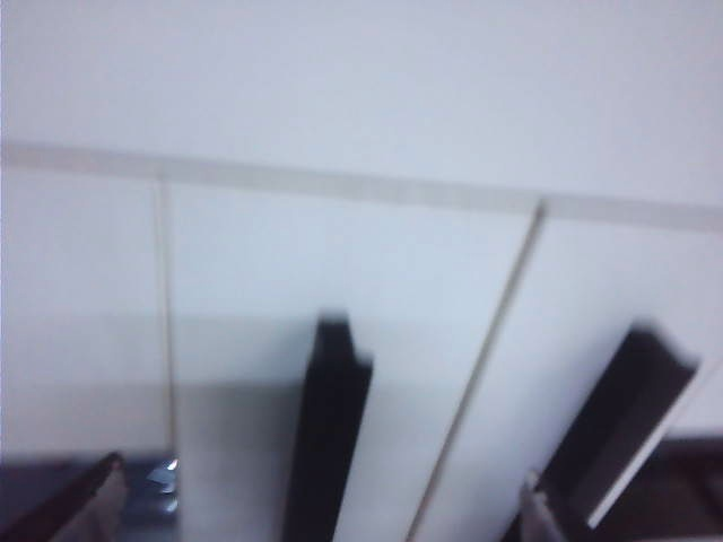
Give me the direct distance from pixel (289, 122) to pixel (638, 439).
(a) 20.1 cm
(b) 11.1 cm
(c) 3.4 cm
(d) 6.2 cm
b
Depth check: which is nearer the camera, pixel (638, 439) or pixel (127, 276)?
(a) pixel (638, 439)
(b) pixel (127, 276)
b
Any idea how far pixel (519, 173) is from pixel (419, 20)?
(a) 1.6 cm
(b) 0.8 cm
(c) 3.2 cm
c
does pixel (595, 452) sit closer to the lens than pixel (654, 499) does
(a) Yes
(b) No
a
